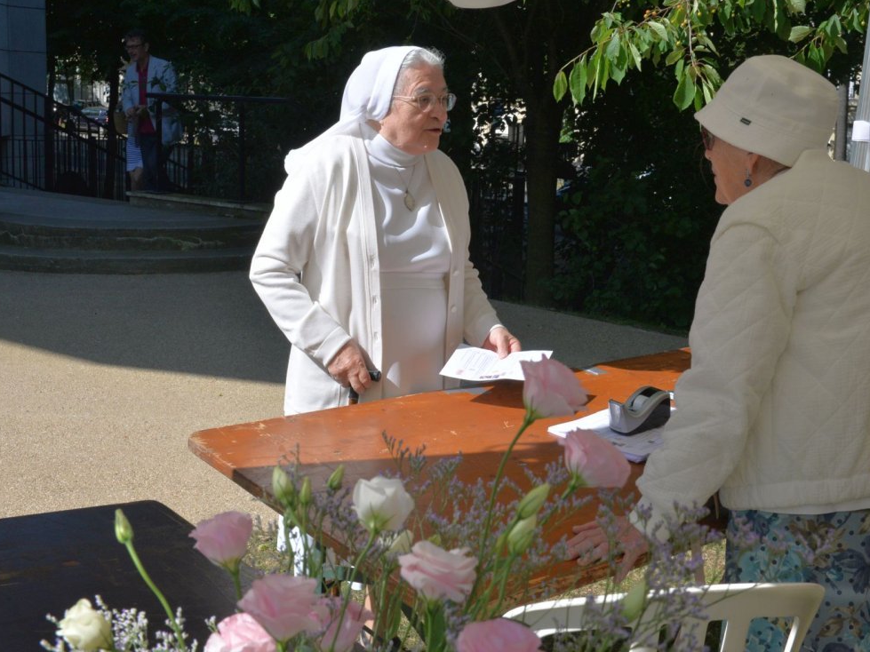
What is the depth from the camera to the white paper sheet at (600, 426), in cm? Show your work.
Opposite edges: (552, 425), (649, 456)
Real size across the line of sight ≈ 23.3 cm
Size in the image = √((649 − 552)² + (456 − 425)²) = 102 px
Focal length ≈ 1150 px
Distance from the camera = focal length × real size ÷ size in the image = 1150 × 23.3 ÷ 102 = 262.7 cm
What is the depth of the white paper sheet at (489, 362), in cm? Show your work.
Opposite edges: (452, 353), (551, 358)
Real size across the line of sight ≈ 25.4 cm
Size in the image = √((551 − 452)² + (358 − 353)²) = 99 px
Distance from the camera = focal length × real size ÷ size in the image = 1150 × 25.4 ÷ 99 = 295.1 cm
